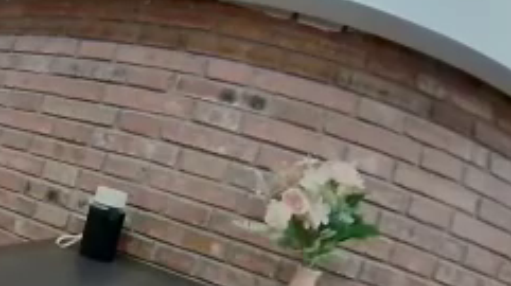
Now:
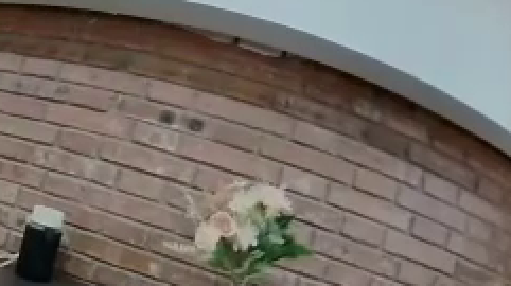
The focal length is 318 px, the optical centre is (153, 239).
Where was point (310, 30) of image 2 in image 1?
[373, 4]
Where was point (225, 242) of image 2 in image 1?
[296, 220]
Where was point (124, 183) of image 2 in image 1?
[185, 163]
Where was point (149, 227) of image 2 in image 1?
[212, 208]
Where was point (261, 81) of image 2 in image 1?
[323, 57]
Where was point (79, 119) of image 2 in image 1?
[138, 100]
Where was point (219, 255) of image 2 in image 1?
[289, 234]
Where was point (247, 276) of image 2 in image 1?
[316, 256]
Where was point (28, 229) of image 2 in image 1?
[92, 210]
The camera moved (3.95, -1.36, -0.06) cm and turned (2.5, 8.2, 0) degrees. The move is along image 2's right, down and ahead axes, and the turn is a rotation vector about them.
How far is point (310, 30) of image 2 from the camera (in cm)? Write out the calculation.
In image 1: (373, 4)
Lens distortion: too large to triangulate
Depth ≈ 55.2 cm
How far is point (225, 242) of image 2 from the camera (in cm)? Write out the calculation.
In image 1: (296, 220)
Lens distortion: too large to triangulate
Depth ≈ 51.2 cm
